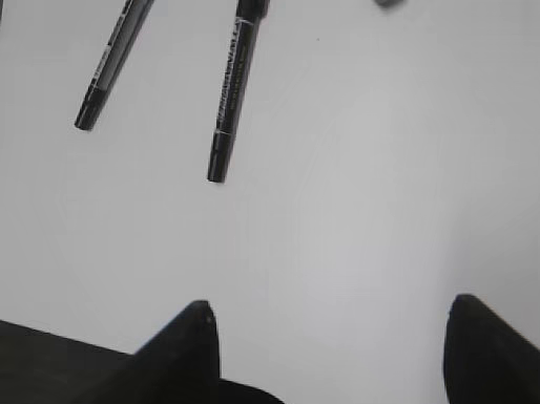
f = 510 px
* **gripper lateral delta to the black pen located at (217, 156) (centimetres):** 6 left
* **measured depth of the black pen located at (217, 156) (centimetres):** 28
